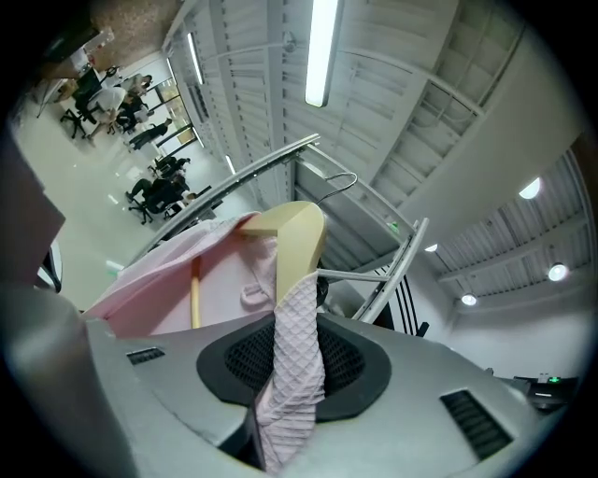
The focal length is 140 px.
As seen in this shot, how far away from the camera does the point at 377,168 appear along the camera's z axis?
3.933ft

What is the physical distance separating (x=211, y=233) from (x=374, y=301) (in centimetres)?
41.1

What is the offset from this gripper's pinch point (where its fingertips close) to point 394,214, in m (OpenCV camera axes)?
(0.389, -0.139, 0.380)

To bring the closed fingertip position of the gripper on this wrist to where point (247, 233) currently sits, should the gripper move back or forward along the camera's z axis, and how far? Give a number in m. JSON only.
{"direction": "forward", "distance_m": 0.045}

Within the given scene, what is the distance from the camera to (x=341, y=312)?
10.782 feet

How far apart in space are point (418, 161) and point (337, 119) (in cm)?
95.7

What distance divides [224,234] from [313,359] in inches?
5.78

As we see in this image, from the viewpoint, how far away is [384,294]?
1.107 feet

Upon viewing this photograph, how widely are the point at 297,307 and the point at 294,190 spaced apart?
77.3cm

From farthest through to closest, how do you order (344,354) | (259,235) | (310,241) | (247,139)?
(247,139)
(259,235)
(310,241)
(344,354)

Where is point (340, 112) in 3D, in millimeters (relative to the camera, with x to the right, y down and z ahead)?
(464, -1327, 1190)

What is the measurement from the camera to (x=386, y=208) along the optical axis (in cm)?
50.5

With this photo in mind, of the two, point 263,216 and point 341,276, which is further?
point 341,276

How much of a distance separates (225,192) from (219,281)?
17.06 inches

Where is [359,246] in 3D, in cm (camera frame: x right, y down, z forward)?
(32.9, 5.2, 71.2)

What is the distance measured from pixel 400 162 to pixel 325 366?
1.692m

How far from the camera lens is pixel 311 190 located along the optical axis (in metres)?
0.723

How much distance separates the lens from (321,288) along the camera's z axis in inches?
18.22

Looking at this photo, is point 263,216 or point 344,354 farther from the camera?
point 263,216

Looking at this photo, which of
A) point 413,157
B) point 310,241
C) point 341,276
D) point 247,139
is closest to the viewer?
point 310,241

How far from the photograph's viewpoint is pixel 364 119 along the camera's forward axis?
107.8 centimetres

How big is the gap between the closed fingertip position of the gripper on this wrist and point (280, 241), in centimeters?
5.1

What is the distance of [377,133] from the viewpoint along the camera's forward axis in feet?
3.574

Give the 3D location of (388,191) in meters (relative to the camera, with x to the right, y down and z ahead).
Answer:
(1.083, -0.529, 1.472)

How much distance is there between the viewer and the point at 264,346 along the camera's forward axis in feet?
0.250

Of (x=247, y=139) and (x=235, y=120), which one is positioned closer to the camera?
(x=235, y=120)

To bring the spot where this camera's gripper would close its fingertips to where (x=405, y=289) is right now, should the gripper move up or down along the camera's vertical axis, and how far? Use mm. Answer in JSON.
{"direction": "down", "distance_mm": 1417}
